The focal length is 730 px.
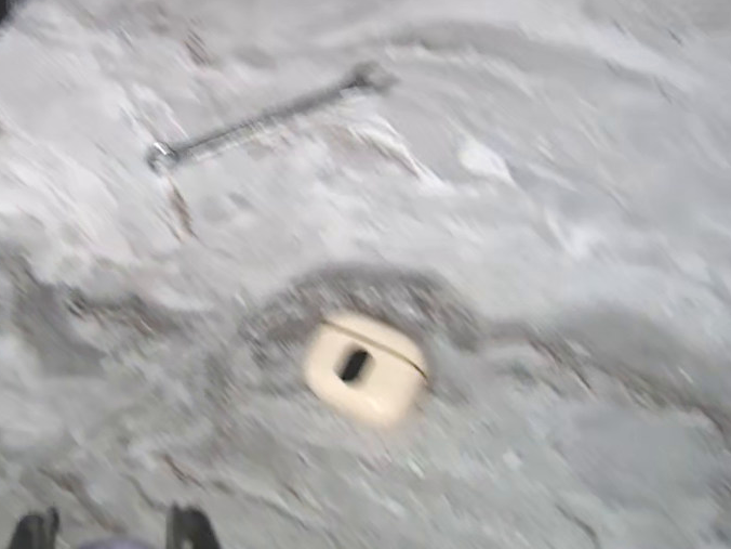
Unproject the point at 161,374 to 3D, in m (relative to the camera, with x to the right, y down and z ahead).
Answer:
(-0.113, 0.054, 0.410)

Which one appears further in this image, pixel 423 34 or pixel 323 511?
pixel 423 34

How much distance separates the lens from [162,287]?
1.451ft

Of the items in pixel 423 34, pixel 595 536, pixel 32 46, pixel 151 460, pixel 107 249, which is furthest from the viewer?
pixel 32 46

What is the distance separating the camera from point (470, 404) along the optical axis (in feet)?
1.284

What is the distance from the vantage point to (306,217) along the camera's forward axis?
0.462 metres

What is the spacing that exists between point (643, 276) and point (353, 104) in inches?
7.65

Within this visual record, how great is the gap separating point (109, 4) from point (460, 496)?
49.9 cm

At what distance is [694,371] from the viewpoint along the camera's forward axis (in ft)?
1.289

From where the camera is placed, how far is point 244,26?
583 mm

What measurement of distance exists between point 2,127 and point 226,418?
0.332 m

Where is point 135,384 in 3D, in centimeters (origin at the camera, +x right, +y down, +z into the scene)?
(-12.8, 6.1, 40.8)

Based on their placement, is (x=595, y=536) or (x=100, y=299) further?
(x=100, y=299)

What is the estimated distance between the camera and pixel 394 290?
1.407ft

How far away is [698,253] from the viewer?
427mm

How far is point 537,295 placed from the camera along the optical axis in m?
0.421

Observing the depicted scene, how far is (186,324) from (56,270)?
0.106 m

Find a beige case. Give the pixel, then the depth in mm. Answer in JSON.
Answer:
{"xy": [363, 369], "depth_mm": 377}
